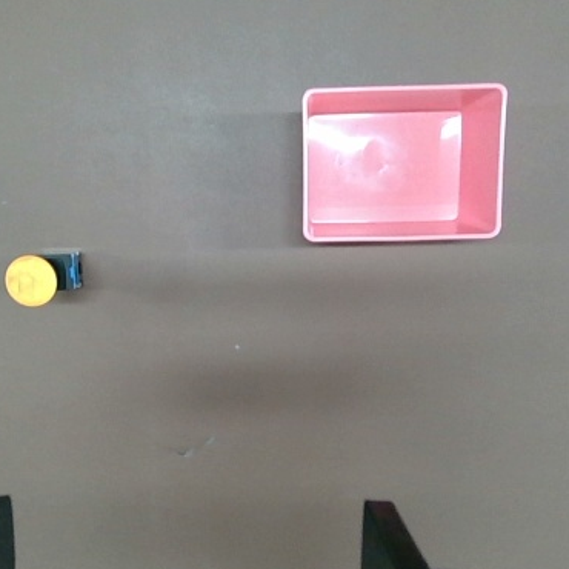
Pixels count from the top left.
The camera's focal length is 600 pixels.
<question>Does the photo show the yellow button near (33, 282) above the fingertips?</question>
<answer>yes</answer>
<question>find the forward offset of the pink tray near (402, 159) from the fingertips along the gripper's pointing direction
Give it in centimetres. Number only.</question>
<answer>34.6</answer>
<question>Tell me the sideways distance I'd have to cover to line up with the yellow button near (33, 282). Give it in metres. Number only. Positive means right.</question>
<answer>-0.134</answer>
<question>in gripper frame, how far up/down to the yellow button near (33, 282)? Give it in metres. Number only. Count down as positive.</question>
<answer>-0.040</answer>
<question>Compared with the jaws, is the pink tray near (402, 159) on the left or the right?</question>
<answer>right</answer>
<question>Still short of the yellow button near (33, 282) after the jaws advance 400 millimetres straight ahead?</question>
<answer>no</answer>
